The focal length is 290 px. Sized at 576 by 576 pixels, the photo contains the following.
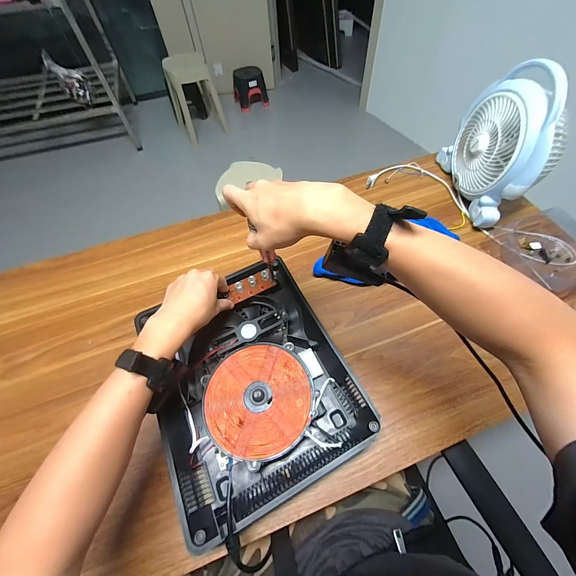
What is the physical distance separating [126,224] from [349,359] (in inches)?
89.12

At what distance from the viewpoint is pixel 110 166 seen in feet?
6.792

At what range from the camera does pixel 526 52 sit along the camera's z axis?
1150 mm

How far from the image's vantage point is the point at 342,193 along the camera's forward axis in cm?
27.1

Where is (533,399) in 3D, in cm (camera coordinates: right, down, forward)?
(20.9, 9.5, 23.8)

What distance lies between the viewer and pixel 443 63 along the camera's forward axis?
5.186 feet

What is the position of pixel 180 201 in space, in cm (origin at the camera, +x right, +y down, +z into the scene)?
(-81.6, -66.1, 220.7)

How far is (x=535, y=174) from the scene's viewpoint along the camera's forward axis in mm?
493

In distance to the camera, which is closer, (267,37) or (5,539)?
(5,539)

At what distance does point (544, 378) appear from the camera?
0.228m

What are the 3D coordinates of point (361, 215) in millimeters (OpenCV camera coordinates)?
(68, -68, 261)

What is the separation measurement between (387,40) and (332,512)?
8.328 ft

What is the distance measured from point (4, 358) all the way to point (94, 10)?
2570 mm

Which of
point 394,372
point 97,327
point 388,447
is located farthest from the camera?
point 97,327

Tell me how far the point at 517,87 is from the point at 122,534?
0.952 m

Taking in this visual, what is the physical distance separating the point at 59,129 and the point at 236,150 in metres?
1.141

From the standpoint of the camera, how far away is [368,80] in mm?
2145

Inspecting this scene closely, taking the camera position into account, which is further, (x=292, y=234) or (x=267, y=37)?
(x=267, y=37)

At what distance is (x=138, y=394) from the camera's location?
321mm

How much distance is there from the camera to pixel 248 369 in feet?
1.447

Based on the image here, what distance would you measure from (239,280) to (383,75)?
2279 mm

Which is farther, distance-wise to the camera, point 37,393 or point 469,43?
point 469,43

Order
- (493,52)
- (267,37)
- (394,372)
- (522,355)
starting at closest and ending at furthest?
(522,355) < (394,372) < (493,52) < (267,37)
